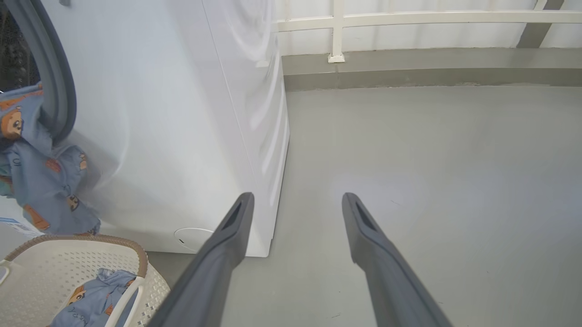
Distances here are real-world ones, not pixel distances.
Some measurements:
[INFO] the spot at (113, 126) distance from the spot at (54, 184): 11.2 cm
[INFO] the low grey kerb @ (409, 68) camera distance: 86.7 cm
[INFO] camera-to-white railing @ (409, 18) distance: 84.0 cm
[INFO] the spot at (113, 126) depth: 25.2 cm
